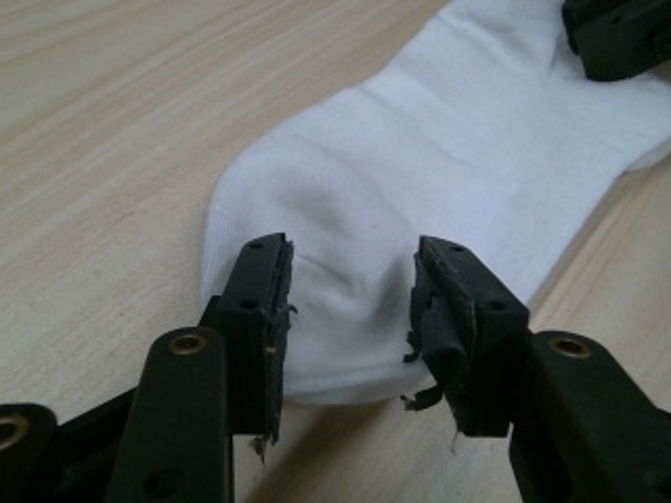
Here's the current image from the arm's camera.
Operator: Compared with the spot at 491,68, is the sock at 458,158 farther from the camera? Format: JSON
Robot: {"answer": false}
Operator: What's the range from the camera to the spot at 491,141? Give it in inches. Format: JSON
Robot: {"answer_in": 5.8}
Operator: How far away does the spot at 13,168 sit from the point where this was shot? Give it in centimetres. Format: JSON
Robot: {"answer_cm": 12.2}
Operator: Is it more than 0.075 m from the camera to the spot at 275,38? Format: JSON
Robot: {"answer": true}
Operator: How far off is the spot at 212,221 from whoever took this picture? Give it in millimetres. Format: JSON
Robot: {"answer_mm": 106}
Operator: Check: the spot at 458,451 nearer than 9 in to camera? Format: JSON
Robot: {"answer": true}
